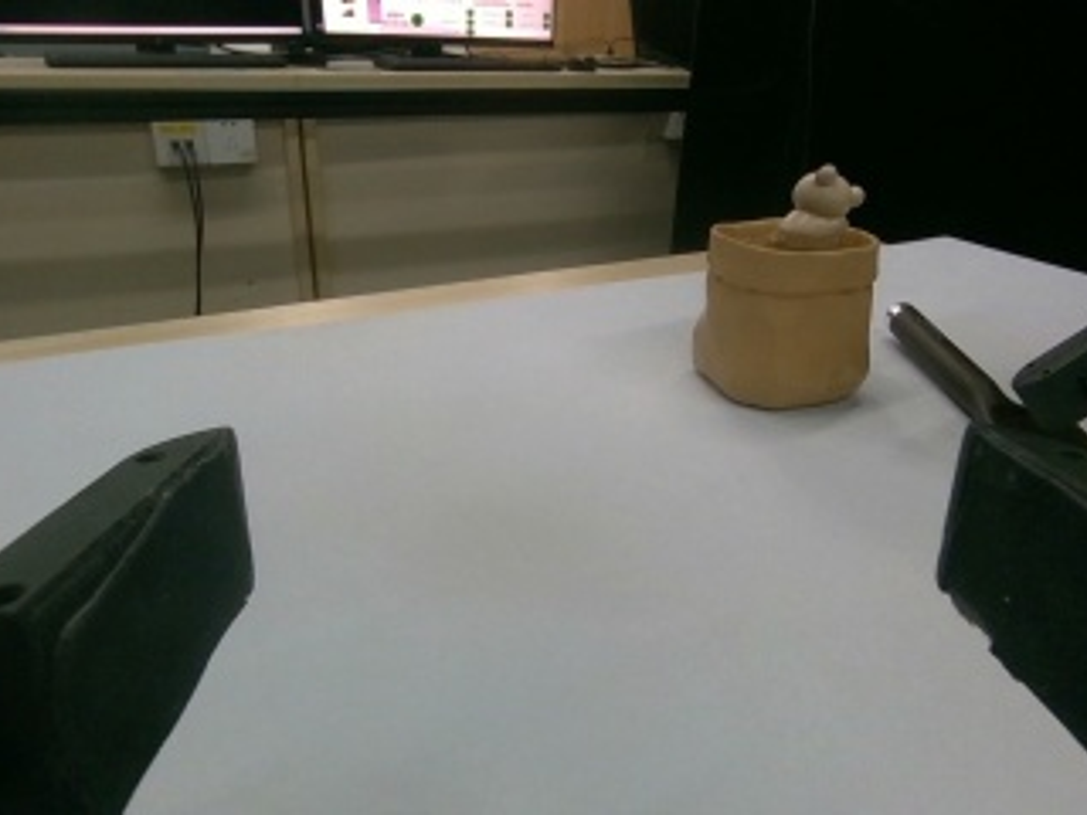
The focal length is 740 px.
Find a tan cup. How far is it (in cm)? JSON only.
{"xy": [782, 331], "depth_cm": 33.1}
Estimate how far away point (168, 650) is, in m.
0.074
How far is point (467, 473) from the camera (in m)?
0.295
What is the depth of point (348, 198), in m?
1.467
